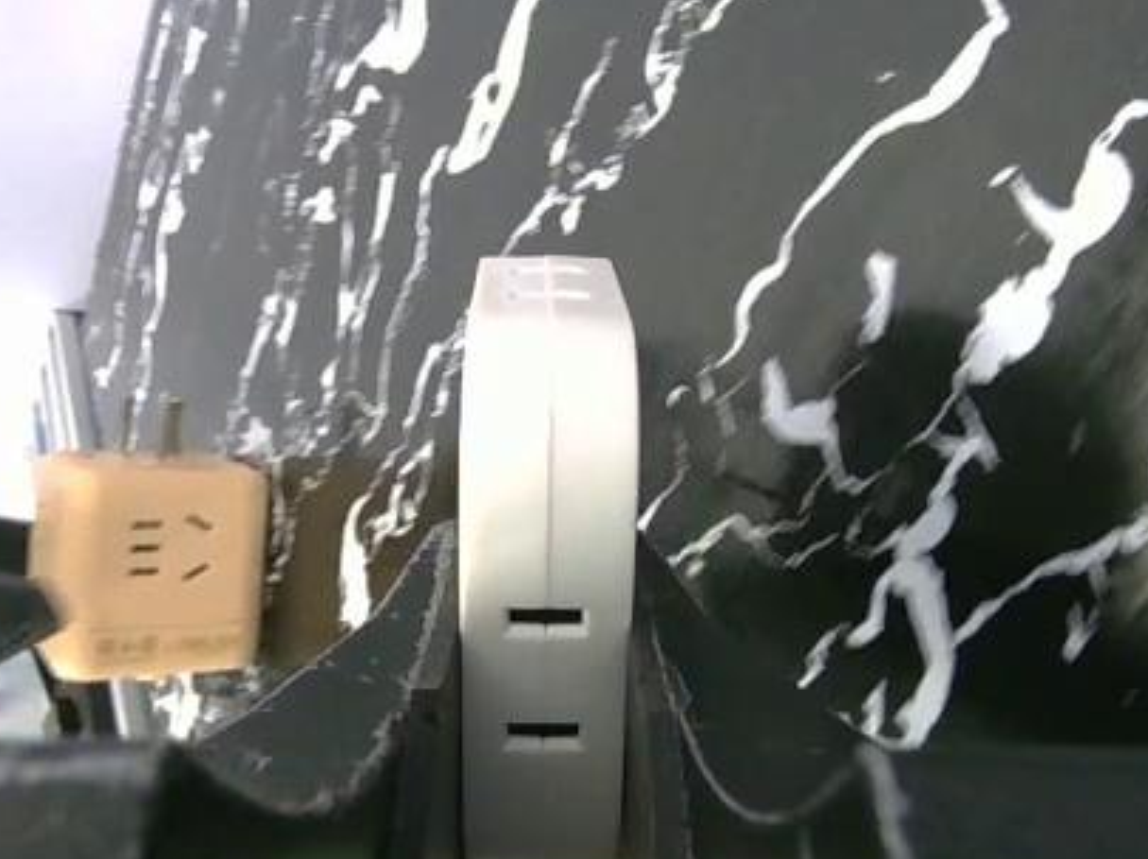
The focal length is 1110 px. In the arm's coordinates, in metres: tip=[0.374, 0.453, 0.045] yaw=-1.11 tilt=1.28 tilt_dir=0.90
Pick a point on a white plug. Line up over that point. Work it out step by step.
White plug: at (548, 508)
Going straight down, the gripper lands at: (714, 555)
Error right in the picture ≈ 0.039 m, ignoring height (the point only appears left of the landing spot because of the viewpoint)
Error up in the picture ≈ 0.002 m
Picture right, in the arm's axes = (cos(yaw), sin(yaw)) = (cos(-1.11), sin(-1.11)) = (0.445, -0.896)
Picture up, in the arm's axes = (-sin(yaw), cos(yaw)) = (0.896, 0.445)
Move = error right · picture right + error up · picture up = 0.039 · (0.445, -0.896) + 0.002 · (0.896, 0.445) = (0.019, -0.034) m
Target = tip + move = (0.374, 0.453) + (0.019, -0.034) = (0.393, 0.419) m
Distance to move = √(0.019² + (-0.034)²) = 0.039 m
Lined up to begin with (within 0.02 m)? 0.039 ≥ 0.02, so no
